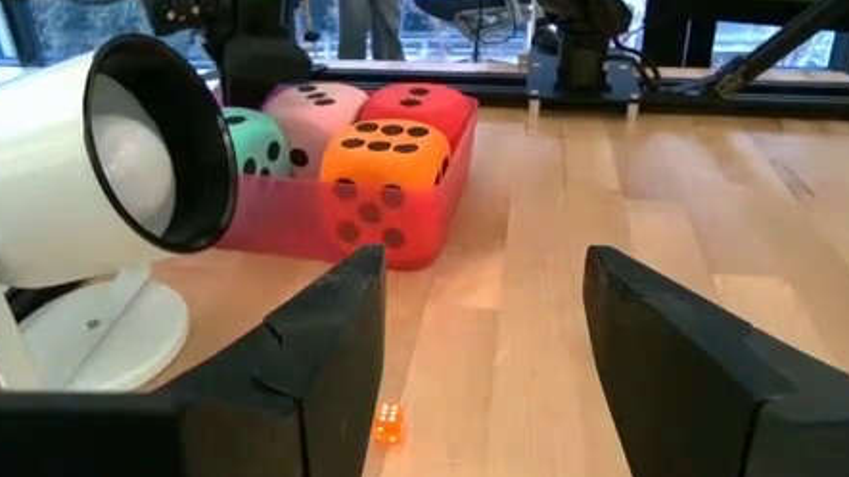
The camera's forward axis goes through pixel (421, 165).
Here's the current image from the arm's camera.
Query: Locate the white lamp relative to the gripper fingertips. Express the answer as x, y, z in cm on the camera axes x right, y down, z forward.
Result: (-16.4, -1.2, 15.6)
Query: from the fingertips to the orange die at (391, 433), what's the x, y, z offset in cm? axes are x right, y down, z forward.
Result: (-2.5, 11.8, 20.6)
